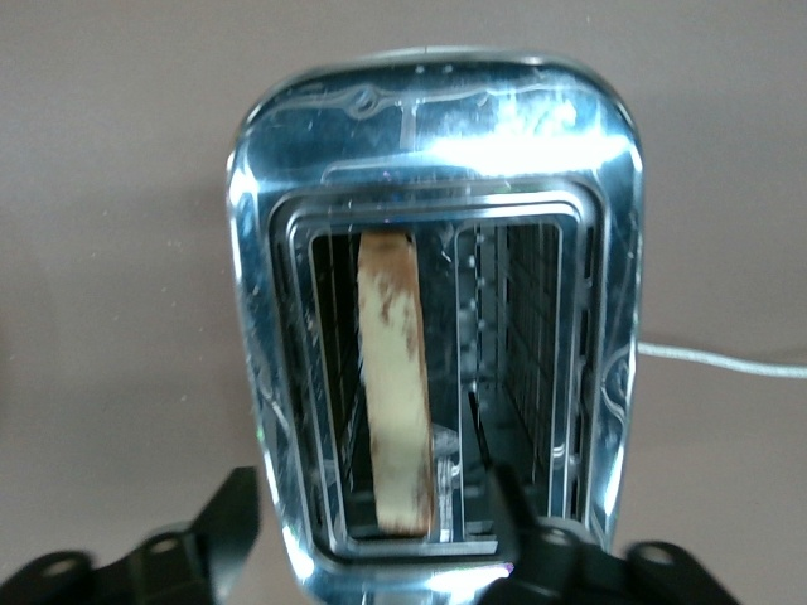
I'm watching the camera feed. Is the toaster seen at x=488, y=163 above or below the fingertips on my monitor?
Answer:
above
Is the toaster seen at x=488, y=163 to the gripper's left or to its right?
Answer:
right
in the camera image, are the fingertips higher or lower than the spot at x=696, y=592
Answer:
higher
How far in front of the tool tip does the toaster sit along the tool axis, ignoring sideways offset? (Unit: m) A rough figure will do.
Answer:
0.01 m
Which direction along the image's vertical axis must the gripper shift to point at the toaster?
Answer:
up
